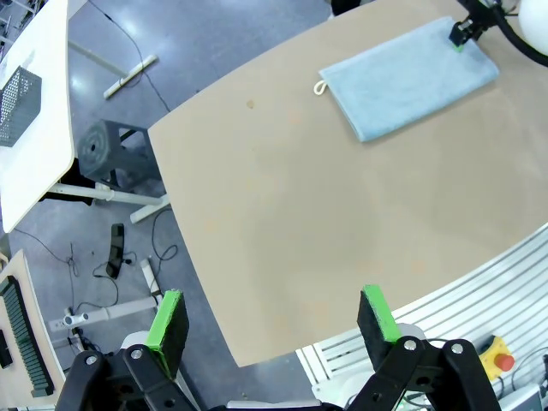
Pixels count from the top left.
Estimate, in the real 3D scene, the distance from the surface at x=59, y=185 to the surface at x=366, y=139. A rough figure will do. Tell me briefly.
About 112 centimeters apart.

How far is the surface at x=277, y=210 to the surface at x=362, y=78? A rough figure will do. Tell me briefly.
About 32 centimeters apart.

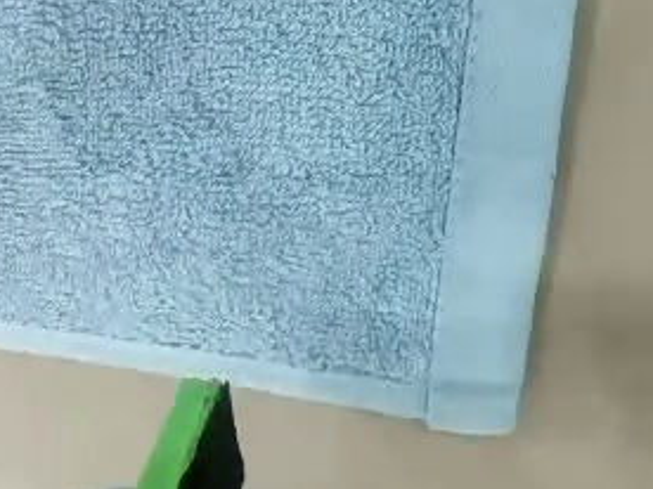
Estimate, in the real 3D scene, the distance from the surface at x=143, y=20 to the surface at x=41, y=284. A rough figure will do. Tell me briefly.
About 6 centimeters apart.

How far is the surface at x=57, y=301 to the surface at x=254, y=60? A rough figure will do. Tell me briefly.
About 7 centimeters apart.

